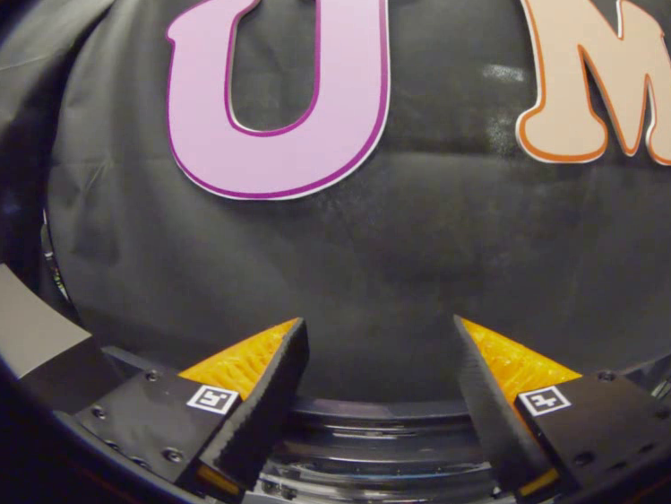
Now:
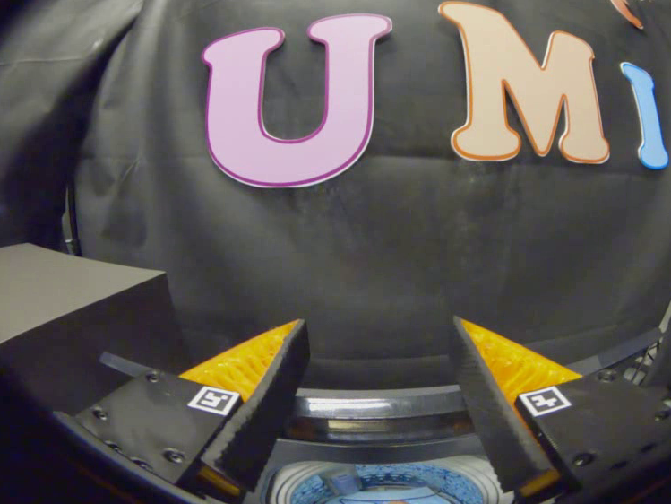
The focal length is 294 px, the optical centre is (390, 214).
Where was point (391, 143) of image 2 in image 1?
[418, 133]
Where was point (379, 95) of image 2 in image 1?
[399, 60]
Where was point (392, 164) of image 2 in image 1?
[422, 166]
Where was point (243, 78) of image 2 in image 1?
[209, 52]
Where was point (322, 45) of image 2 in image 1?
out of view
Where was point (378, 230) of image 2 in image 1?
[400, 259]
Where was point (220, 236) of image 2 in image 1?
[198, 259]
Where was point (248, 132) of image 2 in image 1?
[213, 118]
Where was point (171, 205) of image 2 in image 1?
[144, 219]
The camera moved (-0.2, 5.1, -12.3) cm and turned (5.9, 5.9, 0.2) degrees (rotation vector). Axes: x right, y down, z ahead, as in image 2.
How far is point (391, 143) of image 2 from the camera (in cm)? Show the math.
Match in image 1: (418, 133)
Lens distortion: too large to triangulate
Estimated depth ≈ 36.4 cm
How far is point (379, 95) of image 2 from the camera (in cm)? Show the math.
Match in image 1: (399, 60)
Lens distortion: too large to triangulate
Estimated depth ≈ 35.4 cm
